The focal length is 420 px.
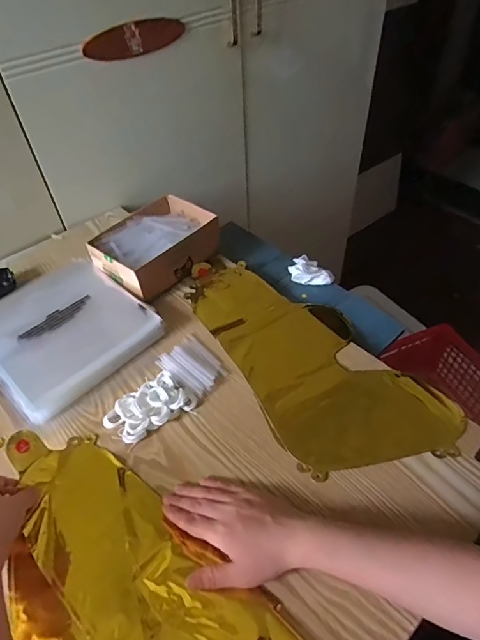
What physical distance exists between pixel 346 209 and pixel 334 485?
1.27 meters

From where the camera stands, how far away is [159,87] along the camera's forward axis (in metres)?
0.90

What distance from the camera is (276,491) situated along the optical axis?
46.9 centimetres

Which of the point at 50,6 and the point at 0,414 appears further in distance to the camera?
the point at 50,6

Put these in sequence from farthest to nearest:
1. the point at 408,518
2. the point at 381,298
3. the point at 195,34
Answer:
the point at 381,298 > the point at 195,34 > the point at 408,518

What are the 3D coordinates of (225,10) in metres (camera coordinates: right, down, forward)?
(-0.029, -0.594, 0.813)

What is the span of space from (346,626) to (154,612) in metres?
0.17

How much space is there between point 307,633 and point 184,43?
978 millimetres

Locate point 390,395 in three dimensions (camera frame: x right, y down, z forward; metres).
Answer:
(0.191, 0.096, 0.538)

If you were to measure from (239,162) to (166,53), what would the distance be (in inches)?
11.15

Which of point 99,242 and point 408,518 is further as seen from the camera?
point 99,242

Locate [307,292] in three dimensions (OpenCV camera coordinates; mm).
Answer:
(113, -45, 708)

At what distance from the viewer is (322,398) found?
0.54 meters

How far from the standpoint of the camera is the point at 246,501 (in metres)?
0.44

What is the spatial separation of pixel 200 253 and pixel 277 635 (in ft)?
1.75

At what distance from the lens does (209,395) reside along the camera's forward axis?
555mm

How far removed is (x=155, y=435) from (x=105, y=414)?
0.249ft

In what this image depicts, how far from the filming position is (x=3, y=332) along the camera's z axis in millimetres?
611

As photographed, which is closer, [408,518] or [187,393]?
[408,518]

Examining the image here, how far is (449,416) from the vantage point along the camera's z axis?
0.52 meters

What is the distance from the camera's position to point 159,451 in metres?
0.51

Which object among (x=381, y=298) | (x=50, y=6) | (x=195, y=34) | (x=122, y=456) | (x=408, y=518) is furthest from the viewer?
(x=381, y=298)

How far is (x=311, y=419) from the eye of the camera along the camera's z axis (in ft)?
1.70
